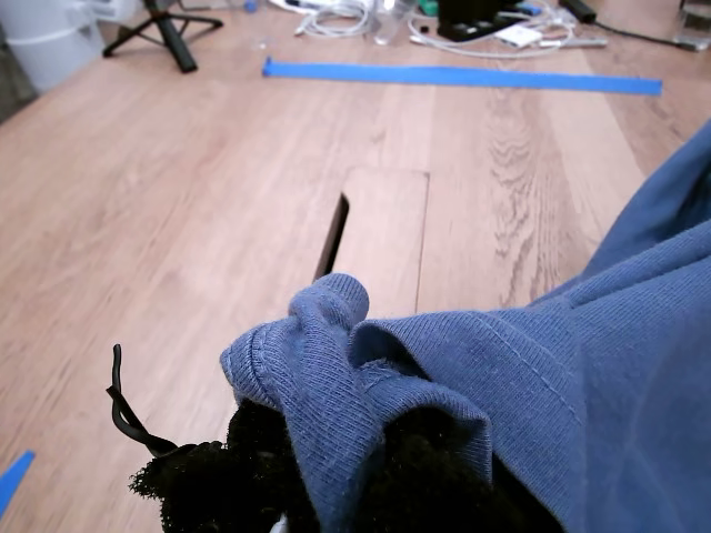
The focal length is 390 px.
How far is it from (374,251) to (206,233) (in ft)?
0.51

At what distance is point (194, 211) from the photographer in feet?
1.21

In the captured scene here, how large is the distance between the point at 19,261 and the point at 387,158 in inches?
13.95

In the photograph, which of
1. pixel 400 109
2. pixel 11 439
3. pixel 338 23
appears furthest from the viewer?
pixel 338 23

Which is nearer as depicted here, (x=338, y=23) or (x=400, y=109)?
(x=400, y=109)

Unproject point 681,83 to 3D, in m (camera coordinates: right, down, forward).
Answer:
(0.392, -0.218, 0.457)

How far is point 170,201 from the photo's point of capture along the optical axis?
381mm

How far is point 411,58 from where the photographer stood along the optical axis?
1.834 ft

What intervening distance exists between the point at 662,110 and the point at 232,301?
49.4 centimetres

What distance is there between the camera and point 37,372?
0.862ft

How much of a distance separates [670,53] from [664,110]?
16.9 cm

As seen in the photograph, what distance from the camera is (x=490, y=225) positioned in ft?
1.08

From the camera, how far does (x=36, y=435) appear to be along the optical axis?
0.23 m

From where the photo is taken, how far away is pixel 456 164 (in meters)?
0.39

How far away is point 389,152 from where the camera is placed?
40.9cm

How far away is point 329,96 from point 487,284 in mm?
347

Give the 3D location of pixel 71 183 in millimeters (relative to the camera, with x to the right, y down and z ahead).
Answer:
(-307, -87, 411)

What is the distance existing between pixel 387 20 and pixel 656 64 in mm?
375

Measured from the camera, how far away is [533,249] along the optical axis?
0.31 m

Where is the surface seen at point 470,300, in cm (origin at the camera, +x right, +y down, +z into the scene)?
(8.3, 2.7, 28.2)

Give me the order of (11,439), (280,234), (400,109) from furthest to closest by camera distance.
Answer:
1. (400,109)
2. (280,234)
3. (11,439)

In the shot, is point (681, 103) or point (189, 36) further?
point (189, 36)

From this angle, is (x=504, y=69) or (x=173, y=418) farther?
(x=504, y=69)
